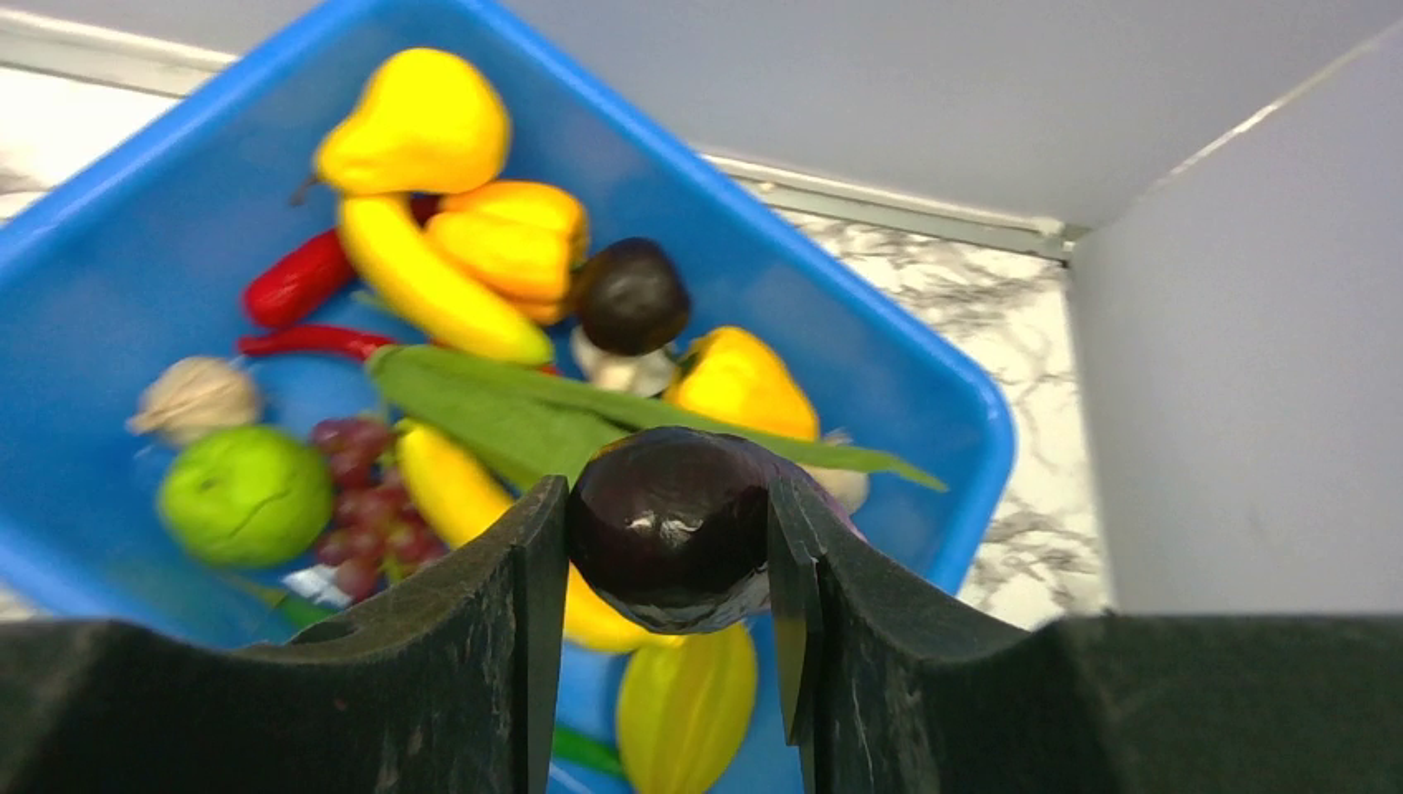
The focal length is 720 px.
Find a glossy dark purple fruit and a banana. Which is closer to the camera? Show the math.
Glossy dark purple fruit: at (670, 554), depth ≈ 13.0 cm
Banana: at (434, 282), depth ≈ 35.2 cm
Comparison: 13.0 < 35.2
Closer: glossy dark purple fruit
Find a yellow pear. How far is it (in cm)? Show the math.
Position in the image: (417, 124)
Edges: (343, 121), (508, 121)
Apparent size = 508 - 343 = 165 px
Real size ≈ 7.7 cm
Distance from the camera = focal length × real size / apparent size = 720 × 7.7 / 165 = 33.6 cm
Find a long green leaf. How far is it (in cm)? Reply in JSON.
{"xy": [497, 414], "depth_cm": 33.4}
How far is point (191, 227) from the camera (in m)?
0.314
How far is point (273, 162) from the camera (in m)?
0.334
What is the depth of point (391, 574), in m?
0.352
